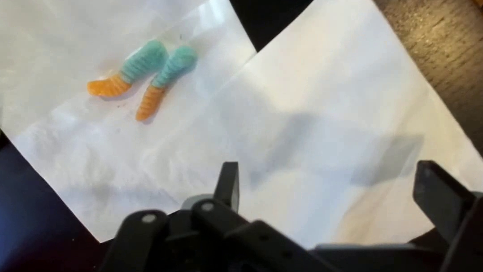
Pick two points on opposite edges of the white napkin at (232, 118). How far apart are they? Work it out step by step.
Actual span ≈ 27.1 cm
Opposite edges: (10, 138), (441, 101)
Span in the image = sqrt((441 - 10)^2 + (138 - 101)^2) = 433 px
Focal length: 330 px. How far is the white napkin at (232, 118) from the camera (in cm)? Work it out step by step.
Depth = focal length * actual span / span in the image = 330 * 27.1 / 433 = 20.7 cm
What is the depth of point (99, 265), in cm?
25.0
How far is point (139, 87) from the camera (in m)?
0.20
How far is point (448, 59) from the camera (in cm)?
18.7
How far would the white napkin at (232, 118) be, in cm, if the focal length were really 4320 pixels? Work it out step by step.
Depth = focal length * actual span / span in the image = 4320 * 27.1 / 433 = 270.4 cm
